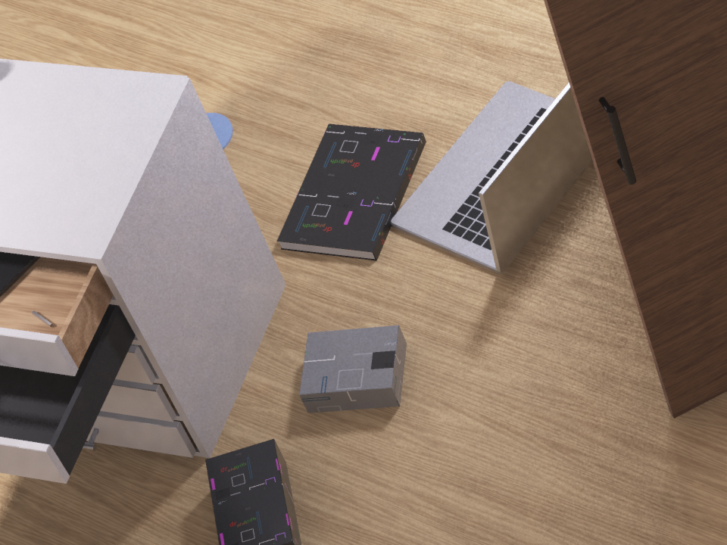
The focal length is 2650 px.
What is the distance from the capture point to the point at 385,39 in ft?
13.985

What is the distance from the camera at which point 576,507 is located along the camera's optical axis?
3.611 metres

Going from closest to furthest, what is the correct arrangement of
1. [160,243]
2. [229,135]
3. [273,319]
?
[160,243] < [273,319] < [229,135]

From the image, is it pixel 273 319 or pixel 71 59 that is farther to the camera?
pixel 71 59

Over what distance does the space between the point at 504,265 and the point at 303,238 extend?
32.7cm

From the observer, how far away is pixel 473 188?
4.000 m

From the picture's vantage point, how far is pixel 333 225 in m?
4.016

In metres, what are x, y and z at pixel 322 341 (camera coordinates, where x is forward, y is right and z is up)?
(3.848, -0.060, -0.101)

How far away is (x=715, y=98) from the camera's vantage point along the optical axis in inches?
127.79

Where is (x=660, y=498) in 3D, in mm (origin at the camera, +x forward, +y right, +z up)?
(3584, 402, -306)

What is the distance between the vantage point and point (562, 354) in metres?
3.778

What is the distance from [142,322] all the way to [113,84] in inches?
13.43

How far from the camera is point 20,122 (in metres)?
3.680

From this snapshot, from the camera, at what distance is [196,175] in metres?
3.695

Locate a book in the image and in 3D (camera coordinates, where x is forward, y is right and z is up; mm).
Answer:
(352, 191), at (4049, -17, 123)

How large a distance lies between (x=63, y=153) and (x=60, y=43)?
87.6 cm

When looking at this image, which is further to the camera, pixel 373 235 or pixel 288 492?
pixel 373 235

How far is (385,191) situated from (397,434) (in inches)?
17.36
